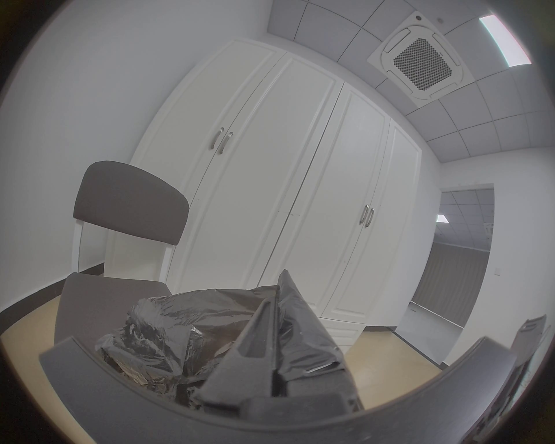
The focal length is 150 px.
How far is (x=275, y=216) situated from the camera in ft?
2.095

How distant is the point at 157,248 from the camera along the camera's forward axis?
0.554 metres

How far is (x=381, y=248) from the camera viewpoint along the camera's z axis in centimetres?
76.6

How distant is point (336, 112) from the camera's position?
0.660m

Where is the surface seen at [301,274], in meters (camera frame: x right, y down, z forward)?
(0.114, 0.243, 0.680)

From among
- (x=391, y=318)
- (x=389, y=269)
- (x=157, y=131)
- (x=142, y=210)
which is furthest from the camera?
(x=391, y=318)

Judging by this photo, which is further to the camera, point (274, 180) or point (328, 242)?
point (328, 242)

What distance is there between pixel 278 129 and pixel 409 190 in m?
0.917

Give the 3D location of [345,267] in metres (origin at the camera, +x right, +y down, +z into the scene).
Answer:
(0.357, 0.236, 0.724)

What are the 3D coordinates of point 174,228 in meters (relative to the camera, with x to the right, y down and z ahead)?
(-0.375, 0.023, 0.481)

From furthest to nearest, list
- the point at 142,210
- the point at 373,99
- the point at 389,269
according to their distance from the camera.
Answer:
the point at 373,99 > the point at 389,269 > the point at 142,210

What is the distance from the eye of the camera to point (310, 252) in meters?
0.680

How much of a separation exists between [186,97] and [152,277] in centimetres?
87.4

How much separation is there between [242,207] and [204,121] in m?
0.434

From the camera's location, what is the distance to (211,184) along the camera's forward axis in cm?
58.1

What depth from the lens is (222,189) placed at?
23.26 inches

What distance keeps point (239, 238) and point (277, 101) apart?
0.670 m

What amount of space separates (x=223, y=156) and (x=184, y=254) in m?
0.452

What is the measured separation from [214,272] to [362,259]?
752mm

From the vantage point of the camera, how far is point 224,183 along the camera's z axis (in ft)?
1.936

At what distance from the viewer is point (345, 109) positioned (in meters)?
0.670

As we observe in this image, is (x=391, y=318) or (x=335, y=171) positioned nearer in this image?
(x=335, y=171)

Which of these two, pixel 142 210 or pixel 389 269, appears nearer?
pixel 142 210
